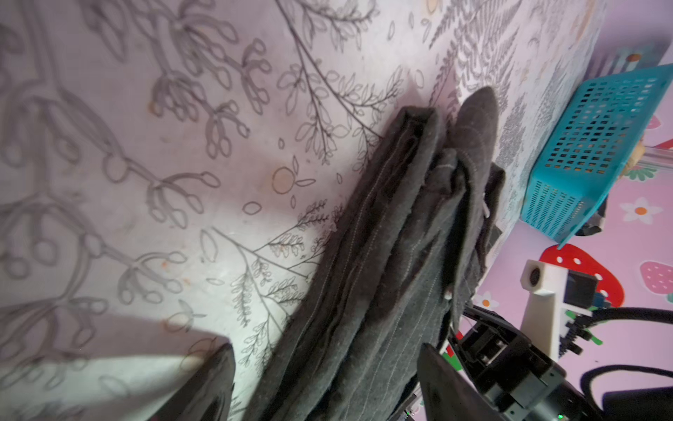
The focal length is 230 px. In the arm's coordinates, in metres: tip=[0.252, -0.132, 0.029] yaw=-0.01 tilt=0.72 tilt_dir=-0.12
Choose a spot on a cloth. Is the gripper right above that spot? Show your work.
Cloth: at (410, 239)
Going straight down, the gripper lands at: (295, 322)
Offset right in the picture ~ 0.044 m
Offset up in the picture ~ 0.035 m
Picture right, in the arm's axes = (cos(yaw), sin(yaw)) = (cos(-0.01), sin(-0.01)) = (1.000, -0.010)
Picture up, in the arm's axes = (-sin(yaw), cos(yaw)) = (0.010, 1.000)
Move = offset right * picture right + offset up * picture up = 0.044 * (1.000, -0.010) + 0.035 * (0.010, 1.000) = (0.044, 0.035) m
New position = tip + move = (0.252, -0.132) + (0.044, 0.035) = (0.296, -0.097) m
Distance to move = sqrt(0.044**2 + 0.035**2) = 0.056 m
Lined up (within 0.02 m)? 0.056 >= 0.02, so no
